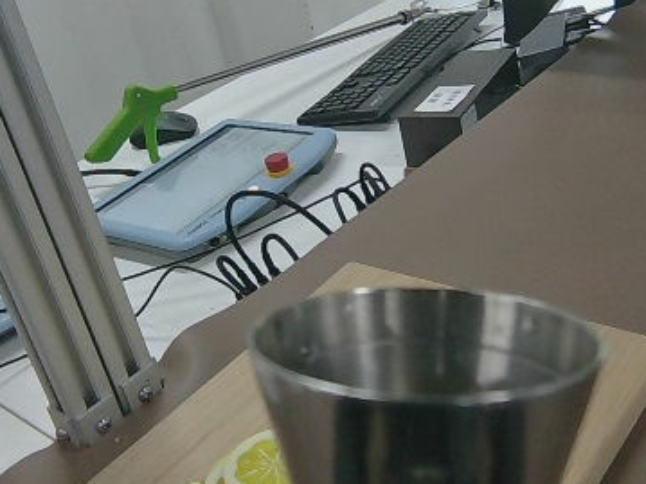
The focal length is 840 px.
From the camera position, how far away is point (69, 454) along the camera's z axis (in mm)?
523

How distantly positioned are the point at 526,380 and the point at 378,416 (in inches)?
2.36

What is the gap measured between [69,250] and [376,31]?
45.42 inches

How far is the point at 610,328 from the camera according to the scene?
497 mm

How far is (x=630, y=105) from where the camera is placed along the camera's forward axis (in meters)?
0.80

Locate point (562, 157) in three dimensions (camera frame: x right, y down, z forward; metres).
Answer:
(0.213, -0.075, 0.736)

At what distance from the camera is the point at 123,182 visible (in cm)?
114.9

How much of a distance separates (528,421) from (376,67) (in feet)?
4.00

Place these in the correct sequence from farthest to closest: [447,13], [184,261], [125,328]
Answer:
[447,13] → [184,261] → [125,328]

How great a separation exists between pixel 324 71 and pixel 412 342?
4.188 ft

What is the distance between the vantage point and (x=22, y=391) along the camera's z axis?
79.1 centimetres

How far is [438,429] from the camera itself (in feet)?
0.43

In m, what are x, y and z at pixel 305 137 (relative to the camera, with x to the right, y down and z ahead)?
(-0.024, -0.138, 1.099)

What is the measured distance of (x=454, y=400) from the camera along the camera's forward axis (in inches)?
5.14

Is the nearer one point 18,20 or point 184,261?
point 18,20

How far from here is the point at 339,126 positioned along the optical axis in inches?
46.21

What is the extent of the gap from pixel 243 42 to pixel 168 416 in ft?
7.26

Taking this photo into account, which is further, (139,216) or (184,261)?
(139,216)

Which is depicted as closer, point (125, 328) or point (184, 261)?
point (125, 328)

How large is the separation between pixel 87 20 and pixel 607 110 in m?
2.15

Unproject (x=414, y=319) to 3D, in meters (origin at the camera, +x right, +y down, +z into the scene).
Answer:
(0.020, 0.017, 0.182)

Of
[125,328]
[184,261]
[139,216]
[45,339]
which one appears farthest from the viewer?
[139,216]

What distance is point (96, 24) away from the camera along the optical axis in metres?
2.63
